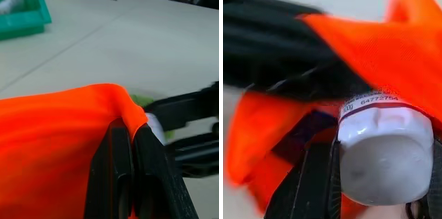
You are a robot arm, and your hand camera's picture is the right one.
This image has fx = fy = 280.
What's the grasp width for the white tube located at (385,156)? In centimeters, please.
Answer:
2.6 cm
